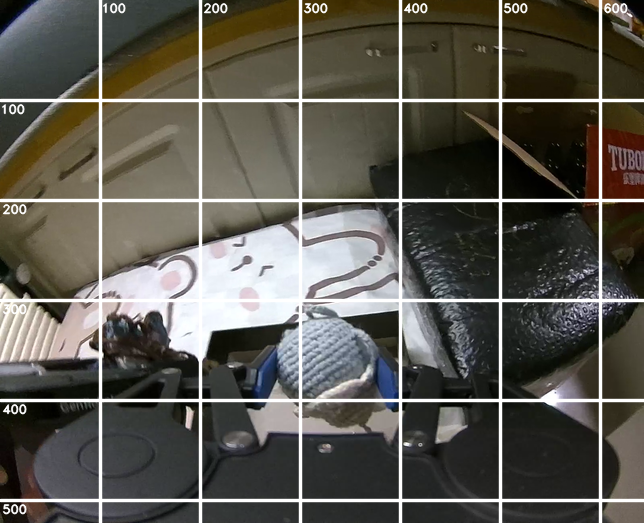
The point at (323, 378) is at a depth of ten centimetres.
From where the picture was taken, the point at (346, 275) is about thirty centimetres away.
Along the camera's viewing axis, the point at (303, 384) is eleven centimetres out.
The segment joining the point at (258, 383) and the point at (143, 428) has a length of five centimetres.
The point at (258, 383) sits nine centimetres from the camera.
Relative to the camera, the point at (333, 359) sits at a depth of eleven centimetres.
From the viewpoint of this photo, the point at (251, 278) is thirty-three centimetres away.
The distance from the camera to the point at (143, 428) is four centimetres.
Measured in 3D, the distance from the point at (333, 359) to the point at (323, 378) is one centimetre.
